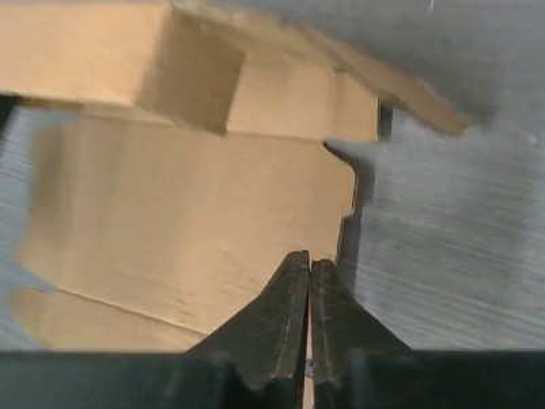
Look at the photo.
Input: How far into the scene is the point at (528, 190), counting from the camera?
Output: The point at (528, 190) is at a depth of 6.1 inches.
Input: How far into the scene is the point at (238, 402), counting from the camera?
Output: The point at (238, 402) is at a depth of 1.7 inches.
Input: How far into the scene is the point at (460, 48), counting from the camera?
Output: The point at (460, 48) is at a depth of 6.4 inches.
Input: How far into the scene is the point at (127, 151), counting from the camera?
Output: The point at (127, 151) is at a depth of 9.6 inches.
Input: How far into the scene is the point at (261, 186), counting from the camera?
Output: The point at (261, 186) is at a depth of 8.1 inches.
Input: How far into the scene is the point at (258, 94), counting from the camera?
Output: The point at (258, 94) is at a depth of 7.9 inches.
